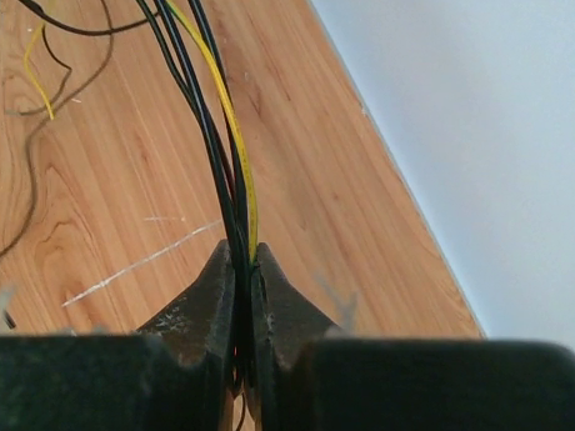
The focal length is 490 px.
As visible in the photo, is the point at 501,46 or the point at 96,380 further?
the point at 501,46

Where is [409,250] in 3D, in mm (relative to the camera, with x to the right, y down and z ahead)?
(116, 33, 480)

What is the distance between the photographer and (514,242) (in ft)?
1.553

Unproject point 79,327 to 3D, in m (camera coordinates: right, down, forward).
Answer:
(-0.126, 0.068, 0.288)

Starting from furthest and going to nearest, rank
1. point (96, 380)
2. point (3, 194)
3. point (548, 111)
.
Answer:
1. point (548, 111)
2. point (3, 194)
3. point (96, 380)

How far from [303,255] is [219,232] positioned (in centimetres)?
7.6

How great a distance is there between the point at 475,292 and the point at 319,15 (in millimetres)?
346

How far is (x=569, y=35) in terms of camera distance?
395 mm

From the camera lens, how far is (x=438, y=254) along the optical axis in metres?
0.503

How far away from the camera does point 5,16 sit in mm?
328

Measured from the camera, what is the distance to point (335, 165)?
0.466 metres

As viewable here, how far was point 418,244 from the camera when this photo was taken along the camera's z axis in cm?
49.1

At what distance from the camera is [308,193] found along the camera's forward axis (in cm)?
43.3

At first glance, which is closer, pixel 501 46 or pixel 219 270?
pixel 219 270

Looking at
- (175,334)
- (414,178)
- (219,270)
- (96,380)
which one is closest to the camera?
(96,380)

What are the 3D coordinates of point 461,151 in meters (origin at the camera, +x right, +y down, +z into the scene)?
(0.169, -0.063, 0.486)

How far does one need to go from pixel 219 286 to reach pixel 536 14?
415 mm

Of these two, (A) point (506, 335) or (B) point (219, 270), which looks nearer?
(B) point (219, 270)

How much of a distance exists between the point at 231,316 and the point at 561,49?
414mm

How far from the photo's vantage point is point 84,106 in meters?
0.340

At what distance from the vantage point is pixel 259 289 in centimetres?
10.4

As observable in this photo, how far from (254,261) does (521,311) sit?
437mm

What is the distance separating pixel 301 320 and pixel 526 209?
0.427 meters
